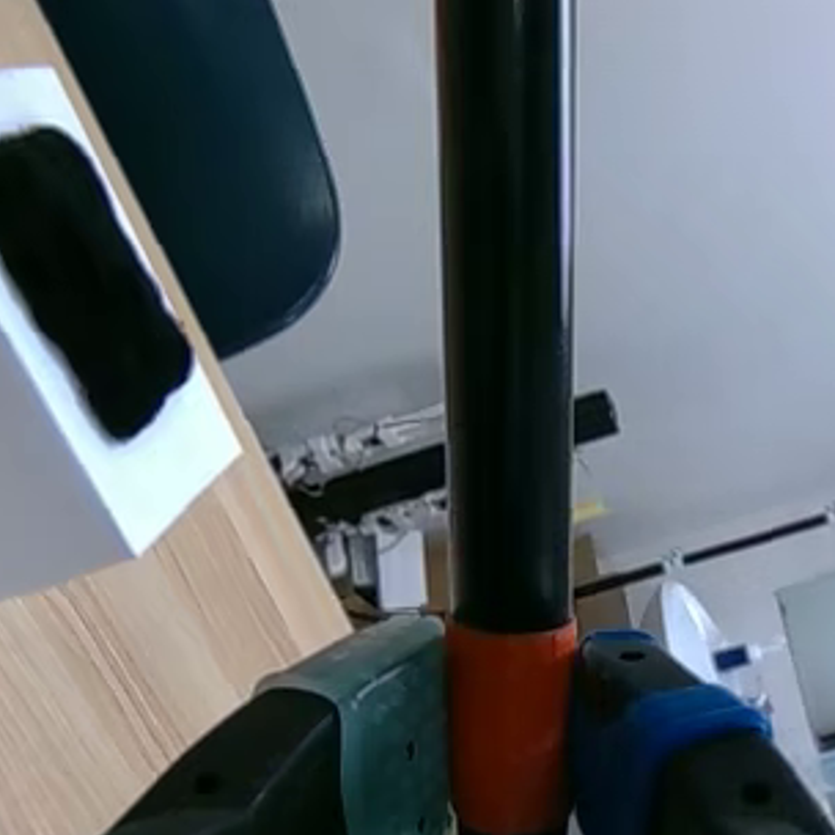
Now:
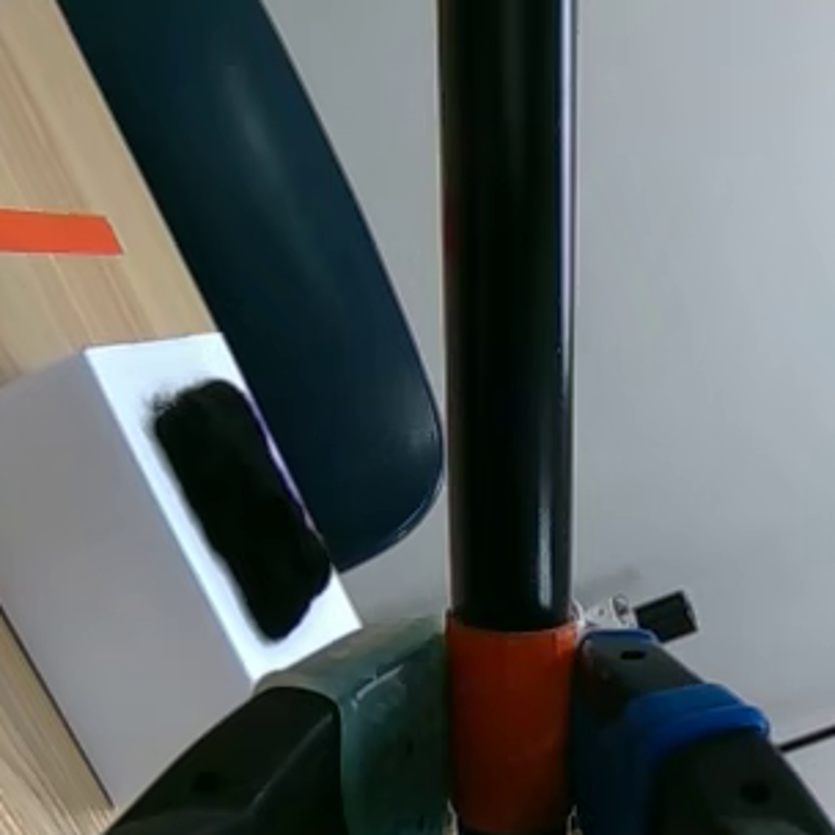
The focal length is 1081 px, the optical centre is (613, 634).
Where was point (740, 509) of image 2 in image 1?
[669, 305]
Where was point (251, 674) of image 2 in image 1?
[91, 476]
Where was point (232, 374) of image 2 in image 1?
[66, 118]
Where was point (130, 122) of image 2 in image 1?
out of view
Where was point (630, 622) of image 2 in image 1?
hidden
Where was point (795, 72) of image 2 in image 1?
out of view
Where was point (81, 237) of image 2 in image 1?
out of view
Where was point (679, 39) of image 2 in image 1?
out of view
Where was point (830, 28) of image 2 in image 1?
out of view
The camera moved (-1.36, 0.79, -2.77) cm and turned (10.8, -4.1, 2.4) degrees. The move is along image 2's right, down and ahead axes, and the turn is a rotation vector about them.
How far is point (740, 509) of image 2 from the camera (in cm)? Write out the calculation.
Same point in image 1: (669, 305)
Lens distortion: small
With the camera's turn undone = (669, 305) rotated by (-10.8, 4.1, -2.4) degrees = (734, 513)
Disparity in x = 734 - 740 = -6 px, too small to triangulate
Depth by eye ≈ 203.1 cm
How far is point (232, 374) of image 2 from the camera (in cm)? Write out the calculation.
Same point in image 1: (66, 118)
Lens distortion: too large to triangulate
Depth by eye ≈ 45.1 cm
